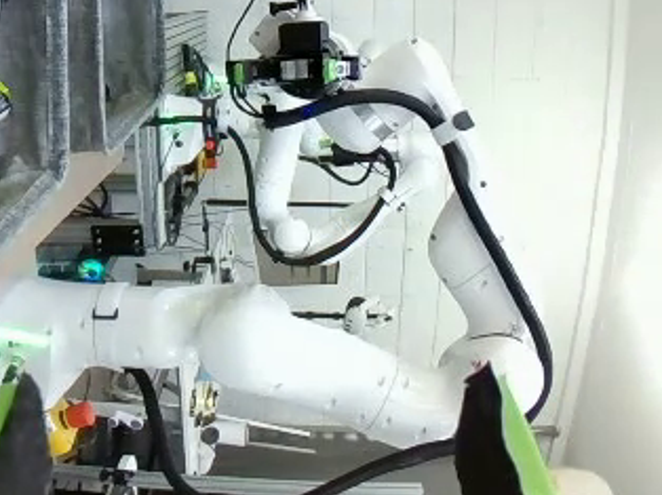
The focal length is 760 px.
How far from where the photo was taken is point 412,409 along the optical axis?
91.7 centimetres

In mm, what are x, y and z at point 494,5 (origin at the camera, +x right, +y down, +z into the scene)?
(744, -1047, 3212)

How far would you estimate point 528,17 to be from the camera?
323.6cm

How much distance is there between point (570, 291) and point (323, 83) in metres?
3.145

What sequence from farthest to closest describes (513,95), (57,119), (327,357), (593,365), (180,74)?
(593,365)
(513,95)
(180,74)
(327,357)
(57,119)

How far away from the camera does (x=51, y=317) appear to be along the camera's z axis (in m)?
0.927

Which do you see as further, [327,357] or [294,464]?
[294,464]

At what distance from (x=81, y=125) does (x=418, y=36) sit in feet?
8.997

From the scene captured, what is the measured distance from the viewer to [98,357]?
949mm

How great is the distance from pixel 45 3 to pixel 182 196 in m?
1.546

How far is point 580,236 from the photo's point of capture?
11.857 feet

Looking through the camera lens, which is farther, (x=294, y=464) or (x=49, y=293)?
(x=294, y=464)

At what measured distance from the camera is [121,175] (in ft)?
6.903

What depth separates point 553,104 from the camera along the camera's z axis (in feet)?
11.082

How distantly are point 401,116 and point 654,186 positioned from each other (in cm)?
252.0

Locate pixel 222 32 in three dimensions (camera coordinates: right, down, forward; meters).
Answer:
(-0.460, -0.937, 3.217)

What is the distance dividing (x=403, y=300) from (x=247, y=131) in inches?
74.82

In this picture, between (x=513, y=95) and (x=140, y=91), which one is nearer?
(x=140, y=91)

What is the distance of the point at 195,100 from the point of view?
6.378ft

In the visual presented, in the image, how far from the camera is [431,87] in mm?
857

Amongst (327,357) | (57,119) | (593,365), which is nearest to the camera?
(57,119)

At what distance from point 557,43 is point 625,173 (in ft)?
2.169

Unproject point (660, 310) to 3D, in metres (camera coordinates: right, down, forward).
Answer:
(1.385, 0.276, 2.998)
